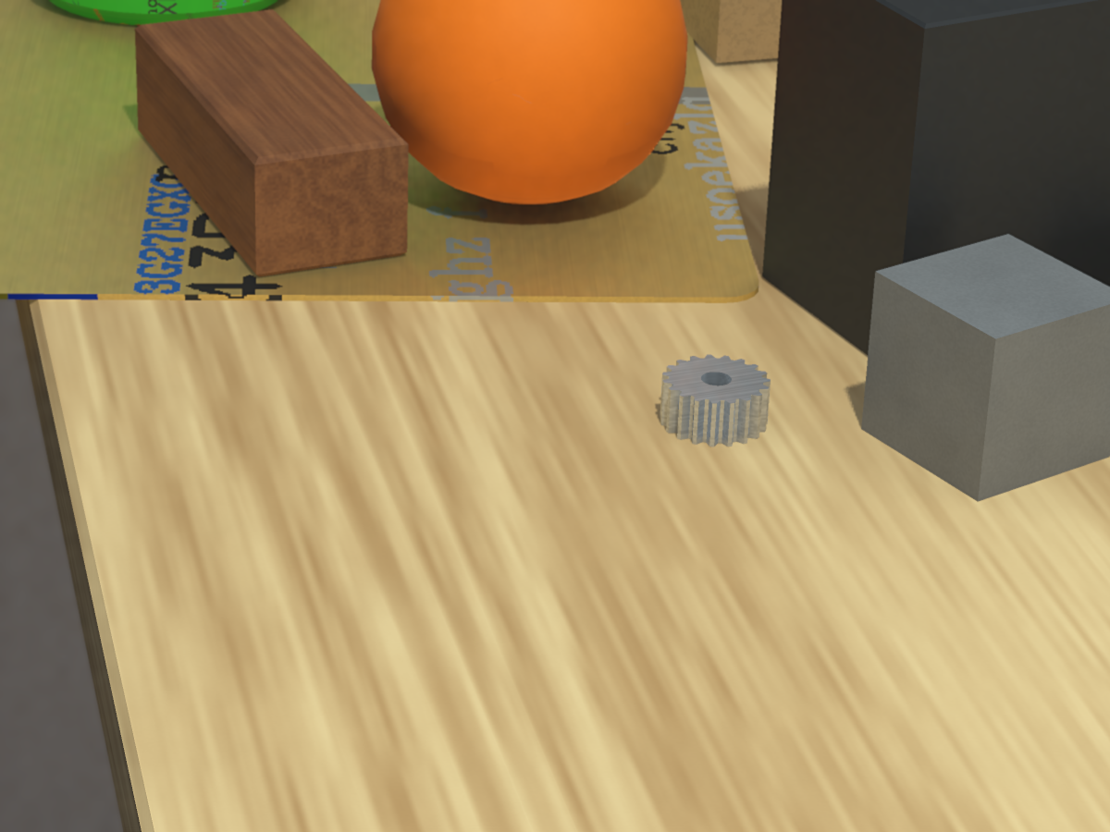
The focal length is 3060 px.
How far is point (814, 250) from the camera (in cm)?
74.0
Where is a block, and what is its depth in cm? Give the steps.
Position in the image: (272, 142)
Endpoints: (196, 201), (343, 80)
Span in the image = √((343 − 196)² + (201 − 80)²) = 190 px
Real span ≈ 4.9 cm
Distance from the camera = focal length × real span ÷ span in the image = 3060 × 4.9 ÷ 190 = 78.9 cm
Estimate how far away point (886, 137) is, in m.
0.702
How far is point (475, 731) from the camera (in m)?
0.580
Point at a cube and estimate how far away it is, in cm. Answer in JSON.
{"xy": [990, 366], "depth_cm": 65.2}
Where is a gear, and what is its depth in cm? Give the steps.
Position in the image: (714, 400)
Endpoints: (661, 398), (768, 403)
Span in the image = √((768 − 661)² + (403 − 398)²) = 107 px
Real span ≈ 2.4 cm
Distance from the camera = focal length × real span ÷ span in the image = 3060 × 2.4 ÷ 107 = 68.6 cm
